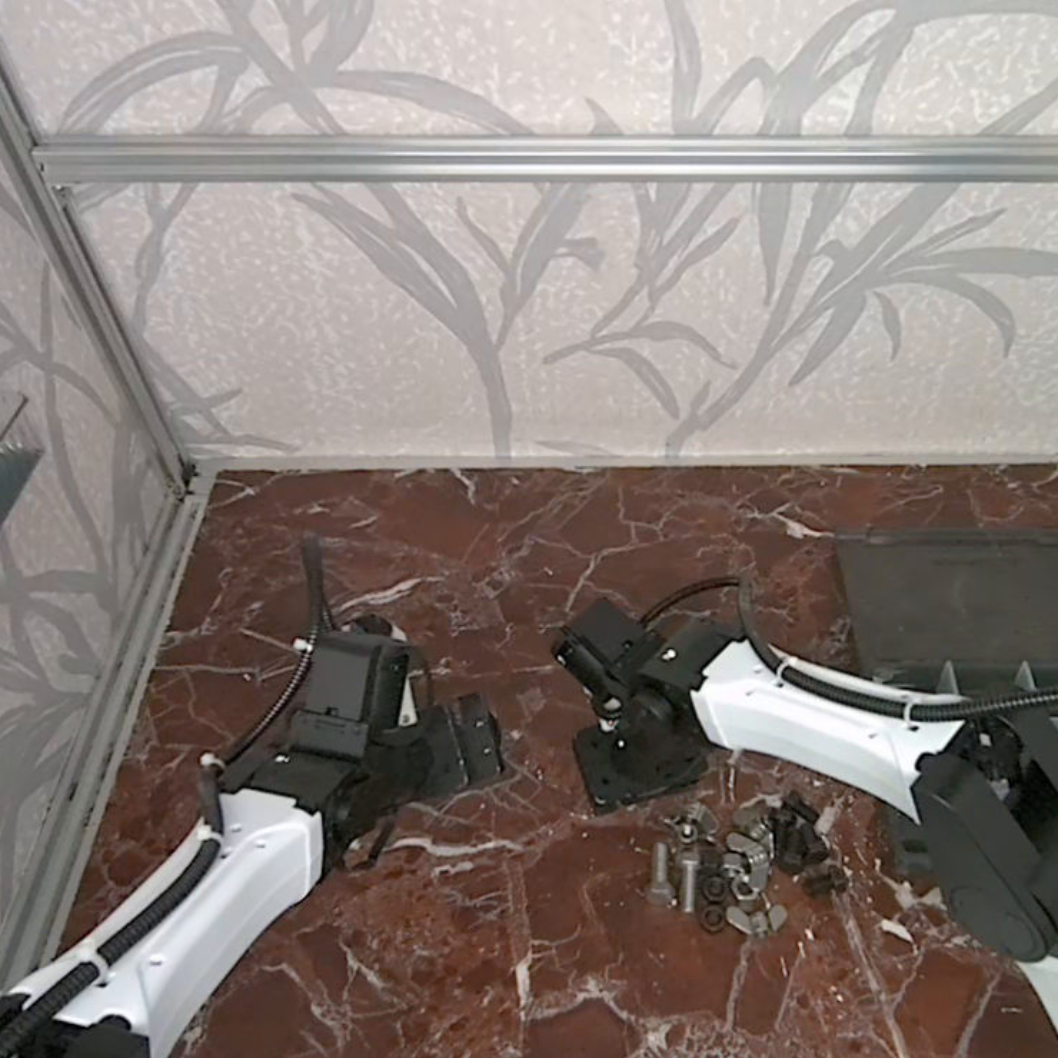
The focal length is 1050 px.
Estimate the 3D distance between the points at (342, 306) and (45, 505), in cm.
35.3
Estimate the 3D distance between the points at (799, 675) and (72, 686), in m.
0.796
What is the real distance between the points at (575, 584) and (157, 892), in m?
0.652
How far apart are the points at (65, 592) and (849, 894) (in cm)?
81.8
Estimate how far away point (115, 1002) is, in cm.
45.1
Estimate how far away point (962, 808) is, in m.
0.540
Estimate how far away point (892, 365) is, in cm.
118.2
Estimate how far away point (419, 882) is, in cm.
91.9
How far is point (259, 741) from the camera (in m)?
0.678
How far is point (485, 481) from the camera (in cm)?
123.1
